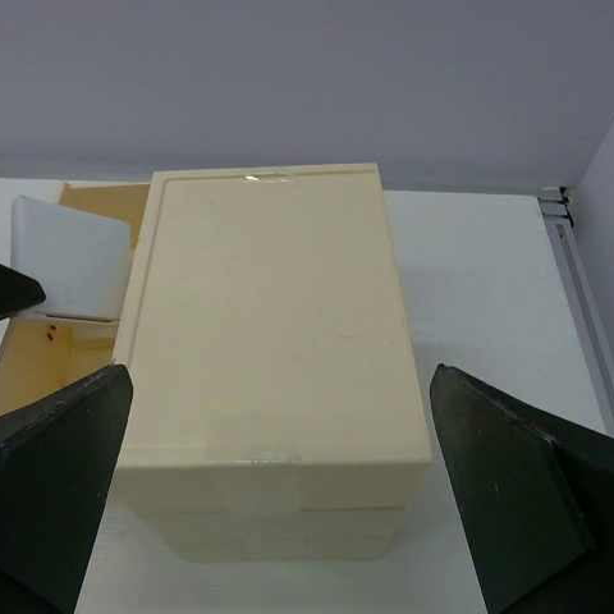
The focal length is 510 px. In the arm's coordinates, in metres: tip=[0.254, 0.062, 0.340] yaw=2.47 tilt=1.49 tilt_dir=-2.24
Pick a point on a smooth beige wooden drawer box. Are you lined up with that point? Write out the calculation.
Smooth beige wooden drawer box: at (276, 441)
Where the gripper would land if it went straight down: (298, 571)
Offset right in the image ≈ -0.006 m
Offset up in the image ≈ 0.022 m
Image right, in the arm's axes = (cos(yaw), sin(yaw)) = (cos(2.47), sin(2.47)) = (-0.783, 0.622)
Image up, in the arm's axes = (-sin(yaw), cos(yaw)) = (-0.622, -0.783)
Move = offset right × image right + offset up × image up = -0.006 × (-0.783, 0.622) + 0.022 × (-0.622, -0.783) = (-0.009, -0.021) m
Target = tip + move = (0.254, 0.062) + (-0.009, -0.021) = (0.245, 0.041) m
Length of the move = √((-0.009)² + (-0.021)²) = 0.023 m
Lined up (within 0.02 m)? 0.023 ≥ 0.02, so no
